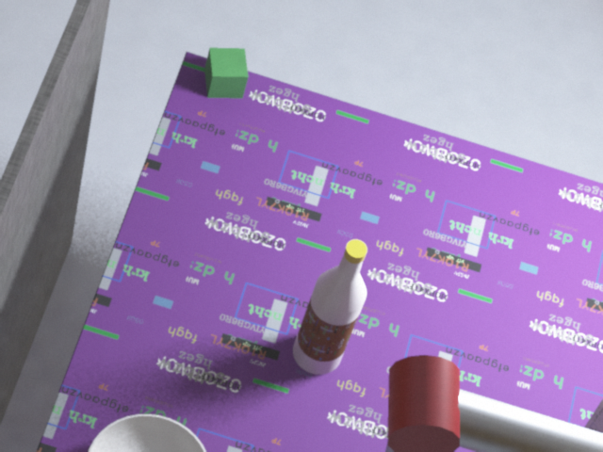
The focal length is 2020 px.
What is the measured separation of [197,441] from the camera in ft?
9.56

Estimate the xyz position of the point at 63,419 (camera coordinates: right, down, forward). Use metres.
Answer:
(-0.348, 0.283, 2.951)

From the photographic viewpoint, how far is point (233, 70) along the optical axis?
10.774 feet

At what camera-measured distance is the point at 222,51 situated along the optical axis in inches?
129.97

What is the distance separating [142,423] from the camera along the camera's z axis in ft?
9.61

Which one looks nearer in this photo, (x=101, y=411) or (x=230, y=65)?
(x=101, y=411)

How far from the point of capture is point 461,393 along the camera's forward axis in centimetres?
236.7

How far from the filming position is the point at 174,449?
9.640ft

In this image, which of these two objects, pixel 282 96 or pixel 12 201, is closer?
pixel 12 201

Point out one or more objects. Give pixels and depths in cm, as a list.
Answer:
- bottle (332, 313): 292.1 cm

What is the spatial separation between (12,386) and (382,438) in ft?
3.07

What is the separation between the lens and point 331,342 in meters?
2.99

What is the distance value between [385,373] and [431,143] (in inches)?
17.84

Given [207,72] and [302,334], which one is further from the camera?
[207,72]

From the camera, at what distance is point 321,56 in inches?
169.69

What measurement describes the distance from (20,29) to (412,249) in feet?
4.32

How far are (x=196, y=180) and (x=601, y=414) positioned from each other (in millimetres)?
756

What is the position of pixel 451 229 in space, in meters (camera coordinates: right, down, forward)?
(0.243, 0.005, 3.262)
